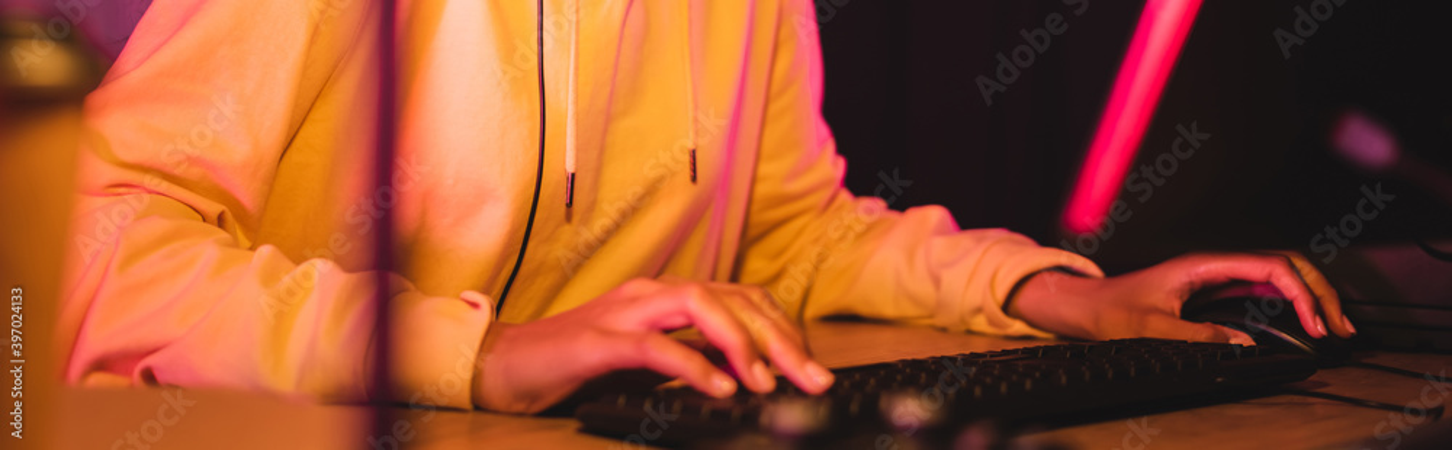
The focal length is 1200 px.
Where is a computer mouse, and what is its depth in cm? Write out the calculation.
Pixel: (1262, 320)
Edge pixels: (1194, 293), (1349, 353)
Apparent span = √((1349 − 1194)² + (353 − 293)²) = 166 px
True span ≈ 9.8 cm
Distance from the camera = focal length × true span ÷ apparent span = 1200 × 9.8 ÷ 166 = 70.8 cm
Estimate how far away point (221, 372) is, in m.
0.501
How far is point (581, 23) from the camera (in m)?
0.786
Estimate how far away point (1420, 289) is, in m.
0.718
